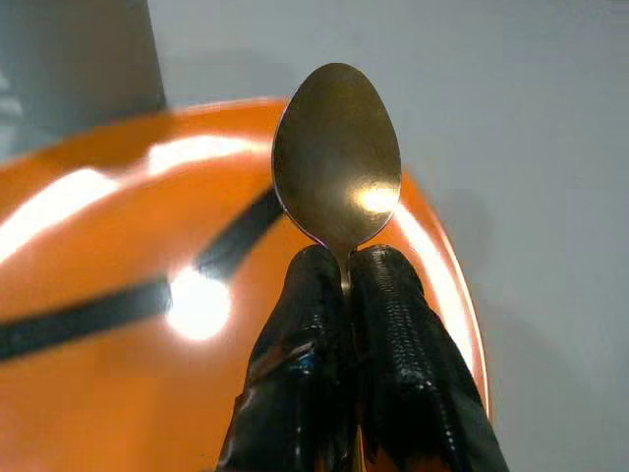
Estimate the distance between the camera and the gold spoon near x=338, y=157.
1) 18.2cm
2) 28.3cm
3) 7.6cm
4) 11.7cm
4
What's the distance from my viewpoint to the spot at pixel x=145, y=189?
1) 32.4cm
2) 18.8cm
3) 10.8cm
2
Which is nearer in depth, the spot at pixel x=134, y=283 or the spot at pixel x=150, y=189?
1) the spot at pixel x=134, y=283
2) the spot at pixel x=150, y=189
1
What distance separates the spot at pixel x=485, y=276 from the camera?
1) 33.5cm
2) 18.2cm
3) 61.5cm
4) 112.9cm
2
